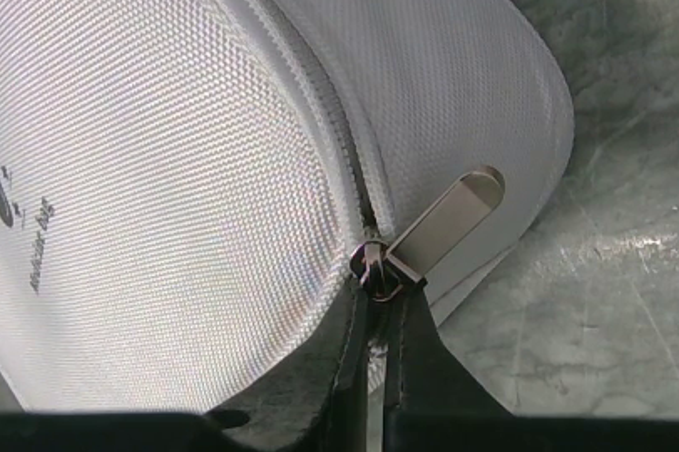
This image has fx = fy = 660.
Operator: Is the white case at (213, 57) less than 10 centimeters from where the fingers end?
Options: Yes | No
Robot: Yes
